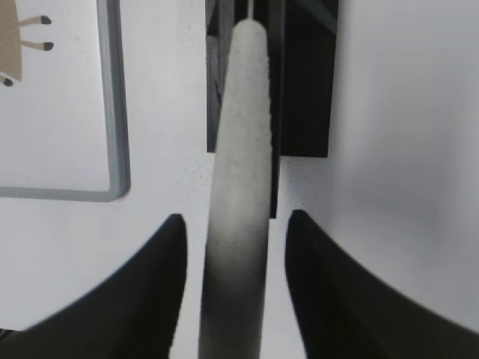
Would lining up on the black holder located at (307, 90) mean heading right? Yes
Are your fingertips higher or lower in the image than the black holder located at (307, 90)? In the image, the fingertips appear lower than the black holder located at (307, 90).
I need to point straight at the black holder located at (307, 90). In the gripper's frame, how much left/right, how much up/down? The alignment correction needed for the black holder located at (307, 90) in the gripper's own frame is 0.046 m right and 0.022 m up.
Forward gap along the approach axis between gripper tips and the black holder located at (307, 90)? The black holder located at (307, 90) is 0.125 m ahead.
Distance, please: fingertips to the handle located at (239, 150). 0.036 m from the fingertips.
